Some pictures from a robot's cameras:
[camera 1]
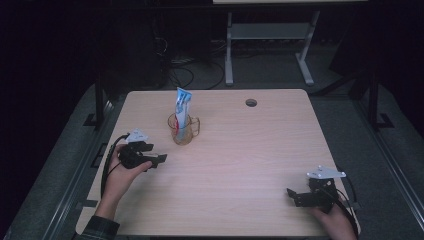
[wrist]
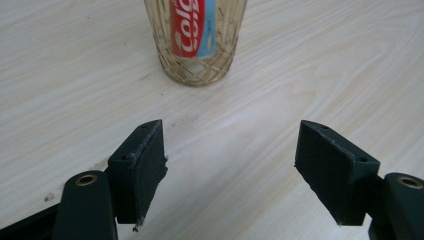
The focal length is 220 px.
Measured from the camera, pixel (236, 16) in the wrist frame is seventeen centimetres away.
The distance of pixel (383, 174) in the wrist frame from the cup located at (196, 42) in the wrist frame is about eighteen centimetres.
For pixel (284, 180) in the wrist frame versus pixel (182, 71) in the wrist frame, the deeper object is pixel (182, 71) in the wrist frame.
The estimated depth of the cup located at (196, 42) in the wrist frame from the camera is sixteen centimetres.
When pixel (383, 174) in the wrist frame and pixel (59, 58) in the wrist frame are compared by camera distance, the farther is pixel (59, 58) in the wrist frame.
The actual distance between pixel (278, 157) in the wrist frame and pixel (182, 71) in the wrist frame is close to eleven centimetres.
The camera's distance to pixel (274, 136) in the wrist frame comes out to eighteen centimetres.
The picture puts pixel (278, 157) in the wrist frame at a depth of seventeen centimetres.
